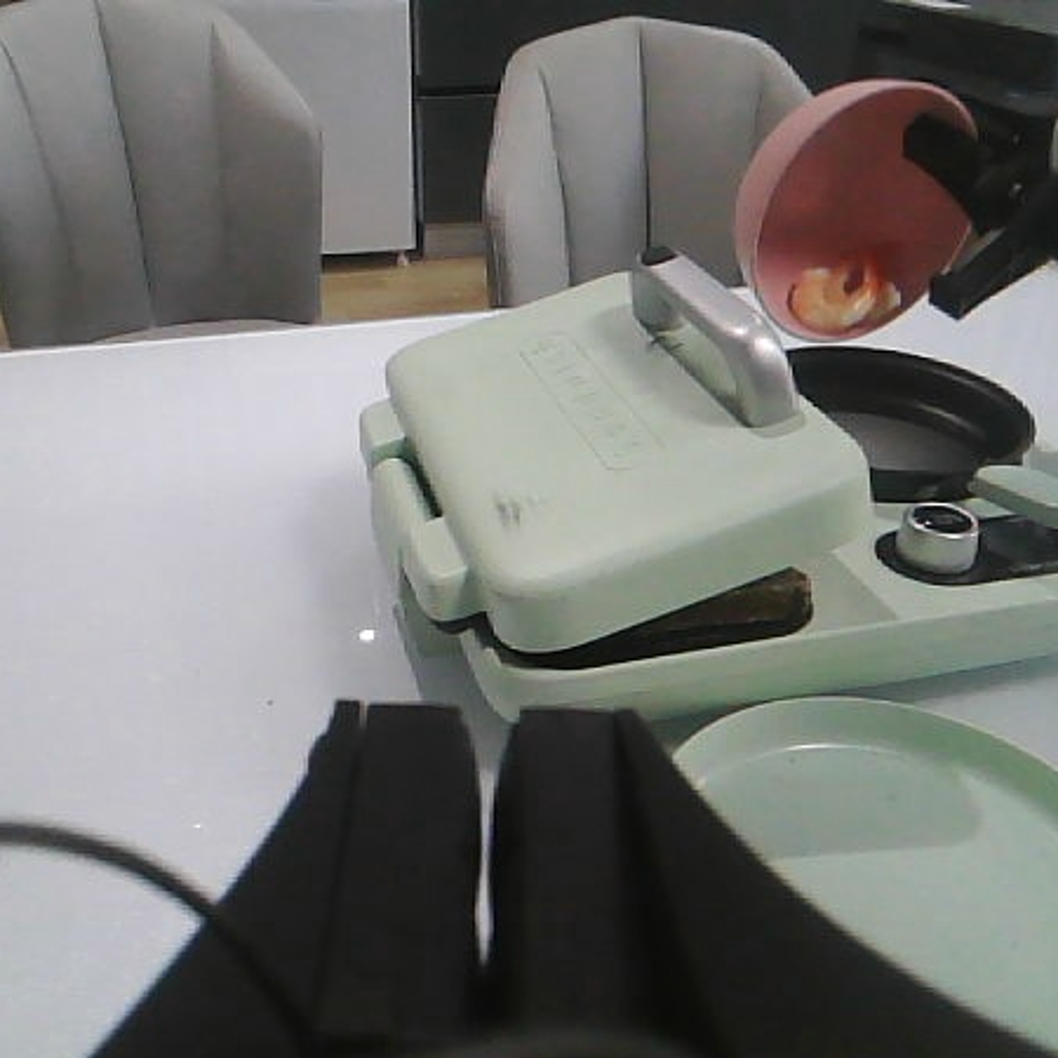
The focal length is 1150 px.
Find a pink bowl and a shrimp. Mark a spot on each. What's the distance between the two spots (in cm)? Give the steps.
Pink bowl: pixel (833, 193), depth ≈ 60.3 cm
Shrimp: pixel (847, 295), depth ≈ 61.9 cm
Difference in the image plane ≈ 5.1 cm
Depth difference = 61.9 − 60.3 = 1.6 cm
Total distance = √(difference in the image plane² + depth difference²) = √(5.1² + 1.6²) = 5.3 cm
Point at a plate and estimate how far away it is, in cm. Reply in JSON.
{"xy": [941, 845], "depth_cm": 44.9}
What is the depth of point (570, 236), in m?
1.435
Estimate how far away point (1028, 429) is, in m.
0.613
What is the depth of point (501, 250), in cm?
134.2
